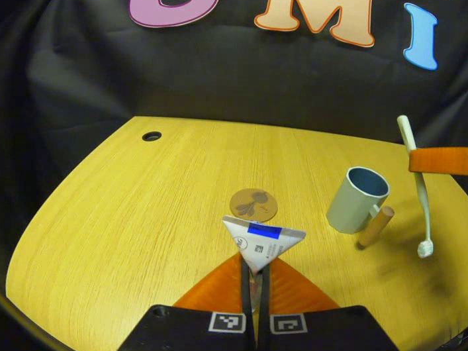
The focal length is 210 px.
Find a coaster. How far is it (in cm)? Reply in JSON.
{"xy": [253, 205], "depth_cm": 35.6}
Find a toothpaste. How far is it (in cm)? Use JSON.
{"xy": [263, 244], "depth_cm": 11.9}
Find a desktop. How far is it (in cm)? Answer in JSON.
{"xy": [119, 231], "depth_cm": 26.4}
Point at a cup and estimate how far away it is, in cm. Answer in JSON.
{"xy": [357, 199], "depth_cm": 27.4}
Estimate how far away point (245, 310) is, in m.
0.075
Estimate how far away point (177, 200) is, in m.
0.343
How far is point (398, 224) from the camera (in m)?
0.343
